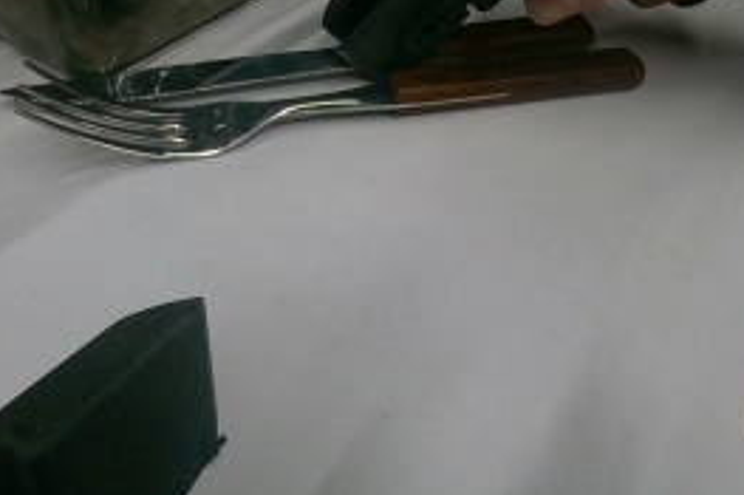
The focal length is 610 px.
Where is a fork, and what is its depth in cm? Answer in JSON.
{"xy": [202, 131], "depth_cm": 18.0}
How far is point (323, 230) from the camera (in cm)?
16.7
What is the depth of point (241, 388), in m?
0.135
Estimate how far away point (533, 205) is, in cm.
18.3
